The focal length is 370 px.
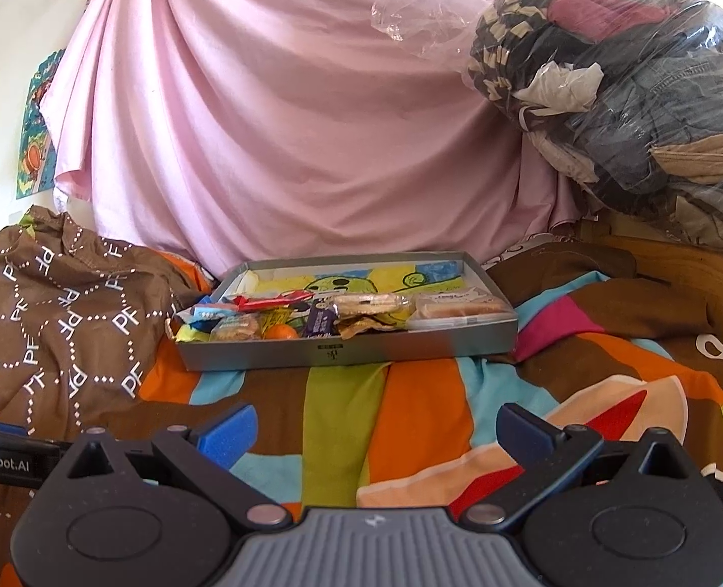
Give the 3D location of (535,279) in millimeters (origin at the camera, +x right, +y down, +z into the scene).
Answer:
(205, -18, 410)

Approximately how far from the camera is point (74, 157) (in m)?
0.524

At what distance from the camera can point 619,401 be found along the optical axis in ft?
0.692

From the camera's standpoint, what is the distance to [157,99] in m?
0.517

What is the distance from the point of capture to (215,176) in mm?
554

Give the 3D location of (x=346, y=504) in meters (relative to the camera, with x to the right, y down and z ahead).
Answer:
(-0.012, 0.152, 0.239)

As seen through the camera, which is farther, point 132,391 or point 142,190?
point 142,190

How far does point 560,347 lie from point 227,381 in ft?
1.095

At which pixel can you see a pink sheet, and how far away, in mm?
(298, 142), 562 mm

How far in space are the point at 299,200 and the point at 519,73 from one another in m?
0.368

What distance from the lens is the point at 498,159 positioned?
595 mm

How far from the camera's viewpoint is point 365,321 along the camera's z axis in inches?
13.87

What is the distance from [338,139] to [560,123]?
1.122 feet

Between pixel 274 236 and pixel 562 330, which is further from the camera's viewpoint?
pixel 274 236

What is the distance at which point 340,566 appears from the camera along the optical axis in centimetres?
4.2

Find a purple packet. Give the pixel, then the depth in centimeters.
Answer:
(320, 324), 41.2 centimeters

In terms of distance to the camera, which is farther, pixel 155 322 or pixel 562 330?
pixel 155 322

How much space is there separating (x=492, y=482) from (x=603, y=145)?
391 millimetres

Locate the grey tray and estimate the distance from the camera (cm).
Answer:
[333,351], 34.5 cm

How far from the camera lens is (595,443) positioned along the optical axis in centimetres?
7.0

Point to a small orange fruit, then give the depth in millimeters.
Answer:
(281, 332), 356 millimeters
